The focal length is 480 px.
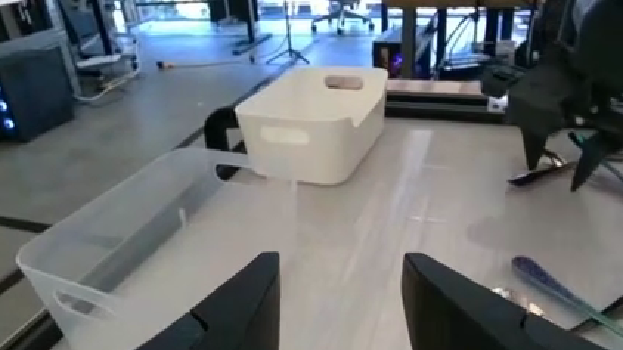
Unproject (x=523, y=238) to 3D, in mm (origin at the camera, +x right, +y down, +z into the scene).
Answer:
(190, 57, 432)

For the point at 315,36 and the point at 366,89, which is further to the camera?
the point at 315,36

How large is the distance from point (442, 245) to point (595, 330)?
136 mm

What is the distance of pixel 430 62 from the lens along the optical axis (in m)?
2.766

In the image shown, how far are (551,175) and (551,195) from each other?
0.159ft

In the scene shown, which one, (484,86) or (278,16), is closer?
(484,86)

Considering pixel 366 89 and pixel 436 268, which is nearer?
pixel 436 268

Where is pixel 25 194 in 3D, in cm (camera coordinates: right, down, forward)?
(-144.1, 9.6, 234.9)

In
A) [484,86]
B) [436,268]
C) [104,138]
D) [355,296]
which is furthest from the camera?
[104,138]

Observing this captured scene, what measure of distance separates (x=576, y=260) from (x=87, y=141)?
299.6 centimetres

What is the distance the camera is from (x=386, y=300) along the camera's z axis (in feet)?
1.239

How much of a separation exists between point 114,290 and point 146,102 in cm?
331.6

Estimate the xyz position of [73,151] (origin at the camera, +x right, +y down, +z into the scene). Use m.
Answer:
(-1.415, -0.140, 2.788)

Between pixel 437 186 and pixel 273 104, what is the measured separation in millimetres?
238

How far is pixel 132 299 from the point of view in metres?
0.402

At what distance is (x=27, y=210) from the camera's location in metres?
2.206

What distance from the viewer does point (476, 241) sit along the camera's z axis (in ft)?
1.431

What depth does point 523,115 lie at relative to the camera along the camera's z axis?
1.415 feet

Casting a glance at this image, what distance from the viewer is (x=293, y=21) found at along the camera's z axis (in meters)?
4.480

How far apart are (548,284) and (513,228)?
0.085 meters

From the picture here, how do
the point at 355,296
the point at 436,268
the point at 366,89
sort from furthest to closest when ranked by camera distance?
the point at 366,89 > the point at 355,296 > the point at 436,268

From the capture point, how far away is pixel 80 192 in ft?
7.586

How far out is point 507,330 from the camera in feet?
0.227
